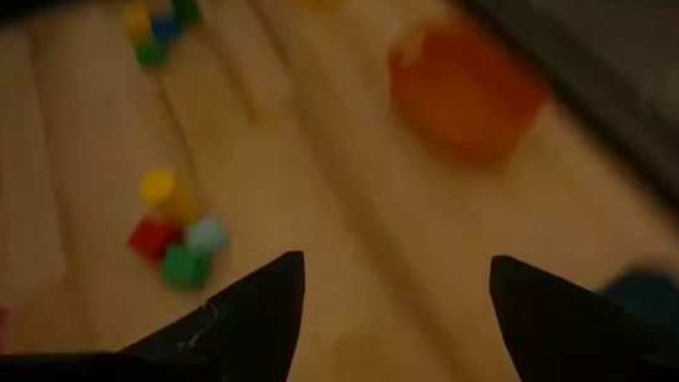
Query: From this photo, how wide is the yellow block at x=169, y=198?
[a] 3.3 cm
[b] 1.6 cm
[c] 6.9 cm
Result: [a]
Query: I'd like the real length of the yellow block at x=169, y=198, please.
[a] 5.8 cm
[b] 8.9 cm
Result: [a]
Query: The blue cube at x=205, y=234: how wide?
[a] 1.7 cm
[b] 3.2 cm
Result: [b]
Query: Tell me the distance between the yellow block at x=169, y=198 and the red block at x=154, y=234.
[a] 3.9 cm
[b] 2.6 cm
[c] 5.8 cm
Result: [a]
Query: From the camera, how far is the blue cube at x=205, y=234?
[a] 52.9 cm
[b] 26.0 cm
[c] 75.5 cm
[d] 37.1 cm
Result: [d]
